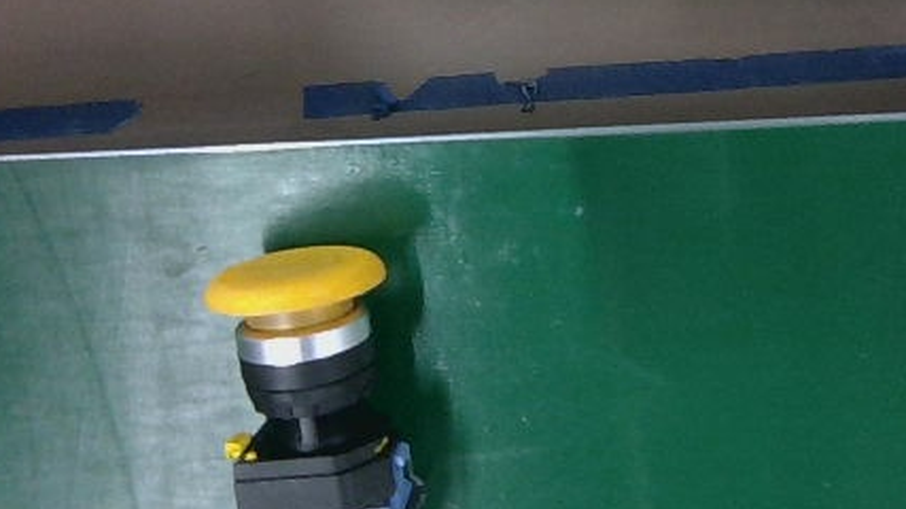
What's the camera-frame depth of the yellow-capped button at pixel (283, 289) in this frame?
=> Roughly 21.4 centimetres from the viewpoint.
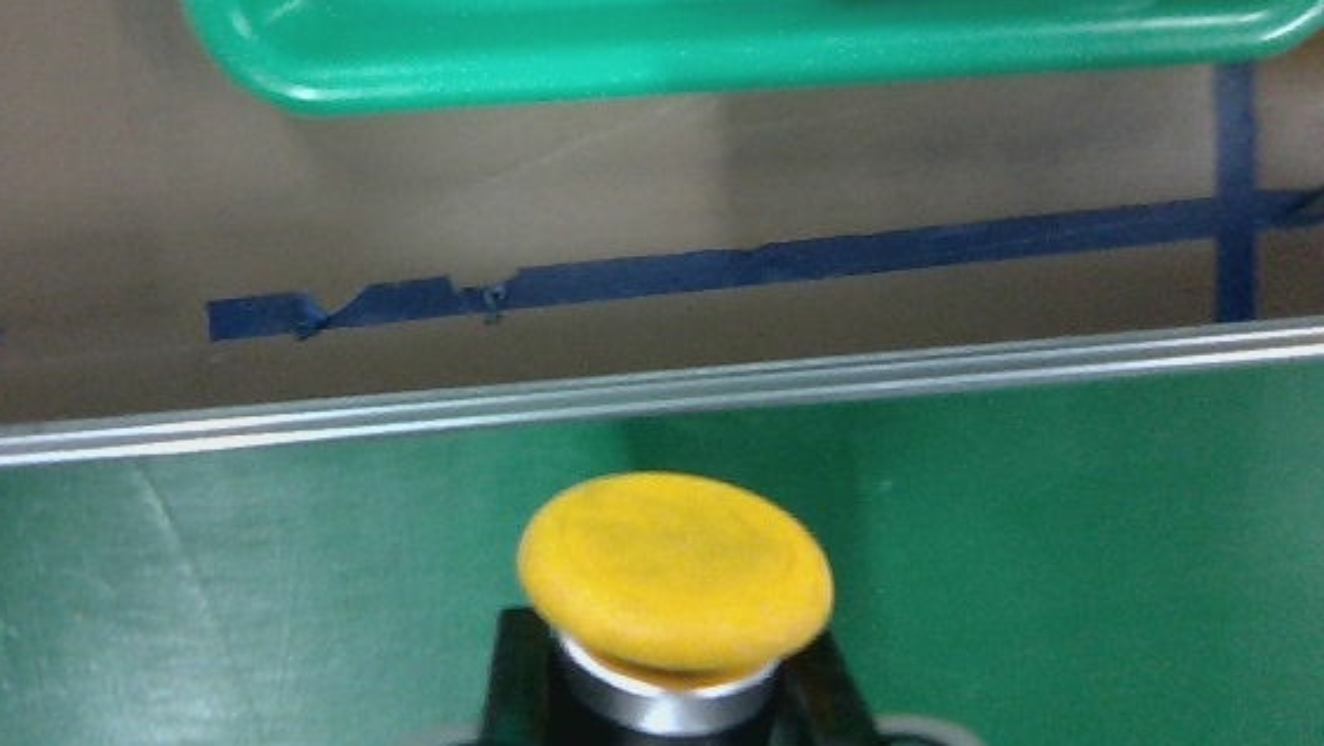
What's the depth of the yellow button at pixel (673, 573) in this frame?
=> Roughly 14.5 centimetres from the viewpoint.
